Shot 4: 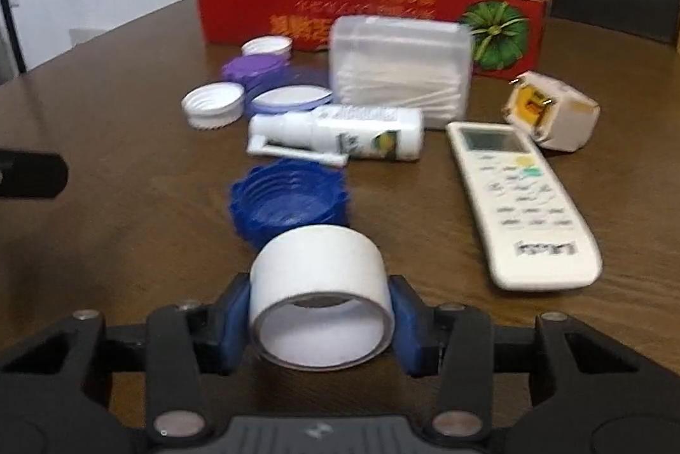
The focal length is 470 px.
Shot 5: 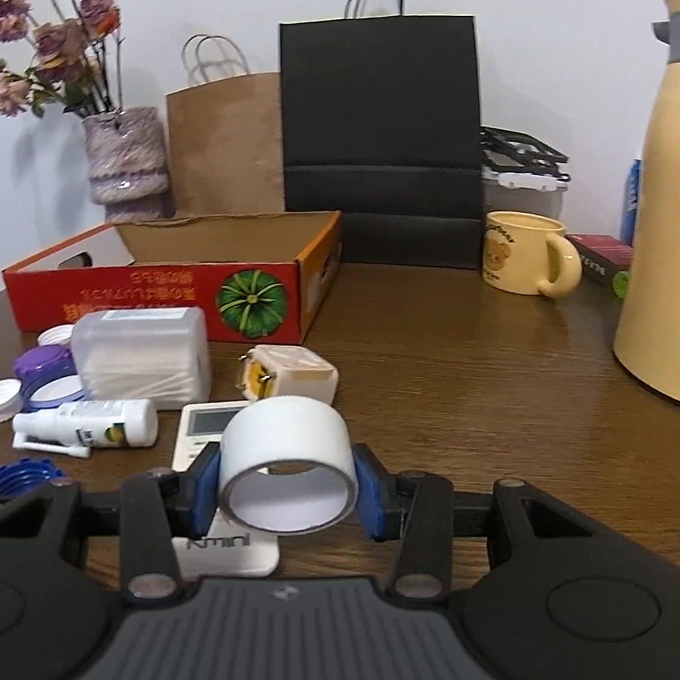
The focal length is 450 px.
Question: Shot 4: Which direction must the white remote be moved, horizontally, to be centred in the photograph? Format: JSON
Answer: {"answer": "left"}

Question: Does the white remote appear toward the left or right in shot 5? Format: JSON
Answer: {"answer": "left"}

